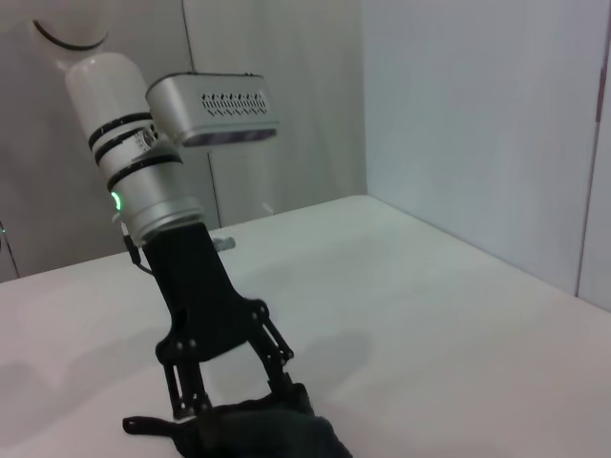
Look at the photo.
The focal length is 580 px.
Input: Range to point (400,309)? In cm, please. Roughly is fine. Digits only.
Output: 58
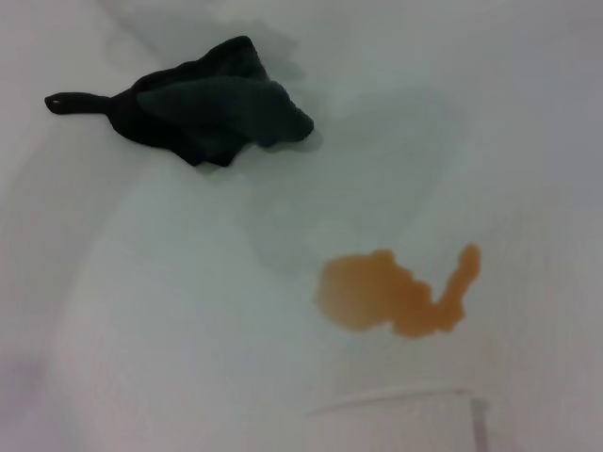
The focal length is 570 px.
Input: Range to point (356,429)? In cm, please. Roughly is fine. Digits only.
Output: 26
